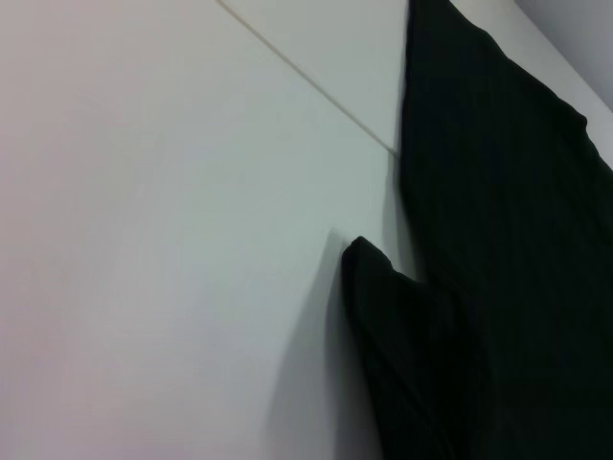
Camera-to-pixel x=399, y=262 range?
Answer: 29.4 centimeters
Range to the sleeve near x=403, y=326?
Answer: 26.3 centimeters
nearer the camera? pixel x=155, y=54 or pixel x=560, y=328
Answer: pixel x=155, y=54
